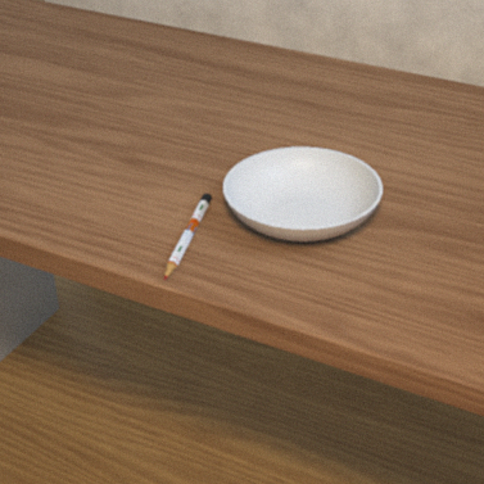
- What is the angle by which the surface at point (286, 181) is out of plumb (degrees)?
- 57°.
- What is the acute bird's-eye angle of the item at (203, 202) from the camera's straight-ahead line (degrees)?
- 15°.
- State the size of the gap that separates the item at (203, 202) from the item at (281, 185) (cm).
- 3.0cm.
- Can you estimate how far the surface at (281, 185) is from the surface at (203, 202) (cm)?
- 8.7cm.
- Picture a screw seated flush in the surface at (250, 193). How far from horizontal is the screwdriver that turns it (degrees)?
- 53°.
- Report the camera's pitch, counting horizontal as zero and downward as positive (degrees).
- 35°.
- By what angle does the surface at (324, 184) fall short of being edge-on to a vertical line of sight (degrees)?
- 58°.
